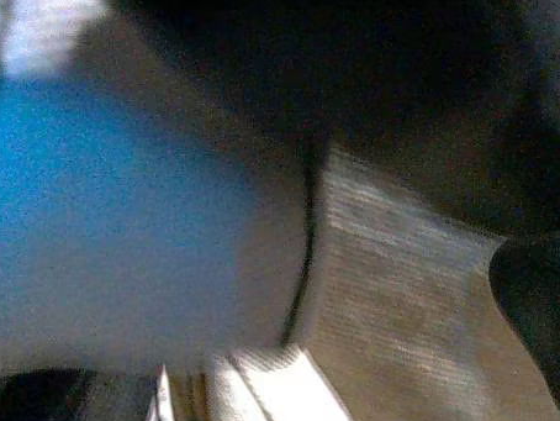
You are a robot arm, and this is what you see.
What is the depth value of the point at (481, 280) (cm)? around 10.0 centimeters
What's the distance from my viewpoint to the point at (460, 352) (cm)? around 10.6 centimeters
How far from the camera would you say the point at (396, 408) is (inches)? around 4.4 inches
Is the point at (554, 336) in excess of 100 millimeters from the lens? no
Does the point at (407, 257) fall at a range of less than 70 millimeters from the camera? no
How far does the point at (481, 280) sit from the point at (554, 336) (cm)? around 2.1 centimeters
